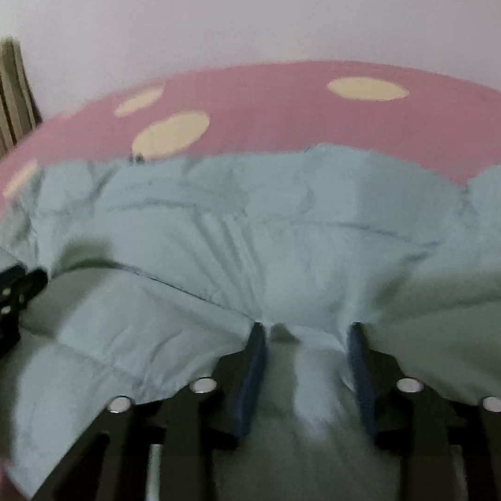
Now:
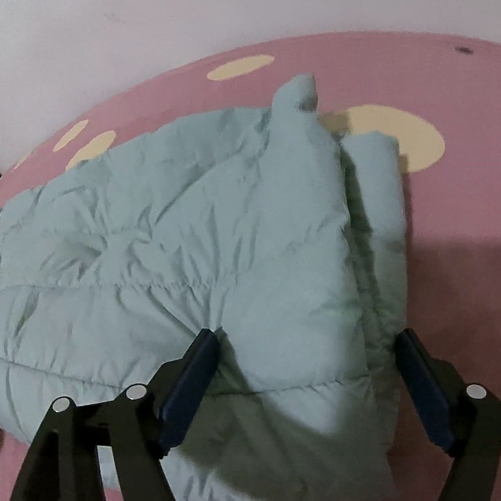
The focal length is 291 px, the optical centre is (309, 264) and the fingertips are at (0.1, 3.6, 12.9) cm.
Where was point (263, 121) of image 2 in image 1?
[462, 208]
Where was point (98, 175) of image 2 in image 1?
[224, 190]
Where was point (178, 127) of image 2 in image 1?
[369, 170]
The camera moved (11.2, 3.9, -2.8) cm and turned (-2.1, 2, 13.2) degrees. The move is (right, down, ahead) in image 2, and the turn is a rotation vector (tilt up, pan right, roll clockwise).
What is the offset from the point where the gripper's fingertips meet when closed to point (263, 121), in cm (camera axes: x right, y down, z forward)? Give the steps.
In image 1: (462, 208)
Lens distortion: too large to triangulate
Depth by eye ~ 18.2 cm
Right of the camera ~ -3.2 cm
Down from the camera ~ -9.9 cm
Offset = (right, down, depth) - fingertips = (-3.2, -9.9, 18.2) - (0.1, 3.6, 12.9) = (-3.3, -13.5, 5.3) cm
Between the fingers? no
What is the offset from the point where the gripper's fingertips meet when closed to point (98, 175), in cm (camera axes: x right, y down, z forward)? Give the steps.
In image 1: (224, 190)
Lens distortion: too large to triangulate
Depth by eye ~ 18.7 cm
Right of the camera ~ -17.7 cm
Down from the camera ~ -7.4 cm
Offset = (right, down, depth) - fingertips = (-17.7, -7.4, 18.7) - (0.1, 3.6, 12.9) = (-17.8, -11.0, 5.8) cm
Between the fingers? no
